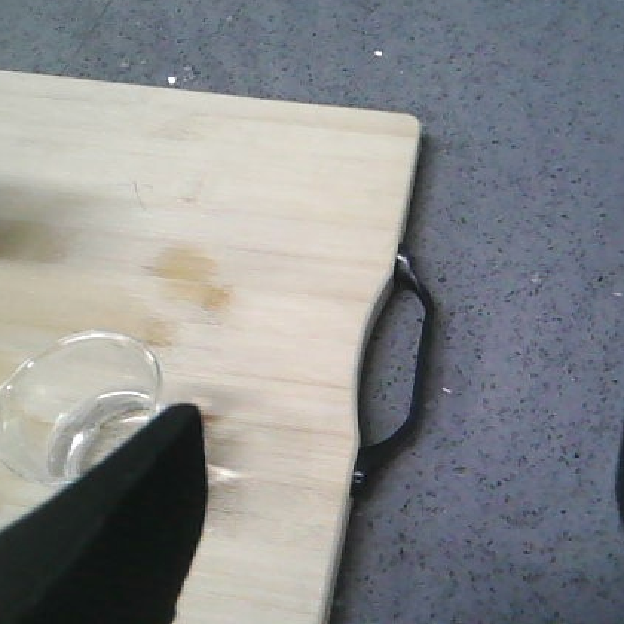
After a pan to centre the board at 217,229 that goes twice as far as needed, on which side of centre does the board at 217,229 end up, right or left? right
Is a small rightward camera yaw a good way to centre the board at 217,229? no
